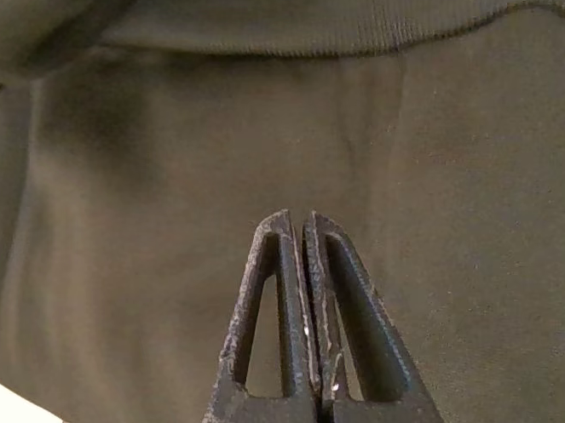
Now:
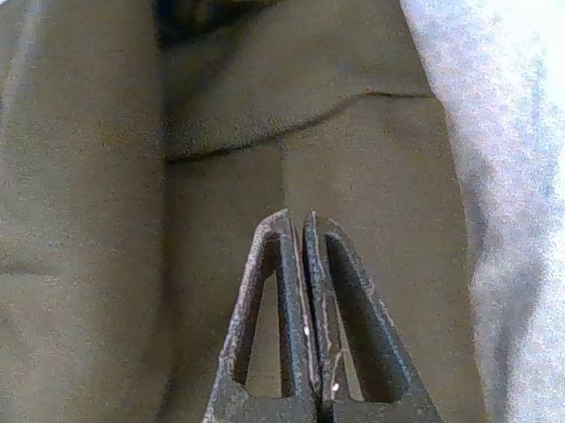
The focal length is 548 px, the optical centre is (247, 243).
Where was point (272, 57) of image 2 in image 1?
out of view
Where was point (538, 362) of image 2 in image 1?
out of view
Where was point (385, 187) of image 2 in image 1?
[530, 115]
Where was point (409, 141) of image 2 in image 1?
out of view
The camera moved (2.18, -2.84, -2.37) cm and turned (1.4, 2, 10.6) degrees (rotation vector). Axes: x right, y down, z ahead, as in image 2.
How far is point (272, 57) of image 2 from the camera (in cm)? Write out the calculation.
In image 1: out of view, so can't triangulate
Estimated depth ≈ 20.3 cm
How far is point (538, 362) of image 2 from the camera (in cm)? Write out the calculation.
In image 1: out of view, so can't triangulate
Estimated depth ≈ 22.2 cm
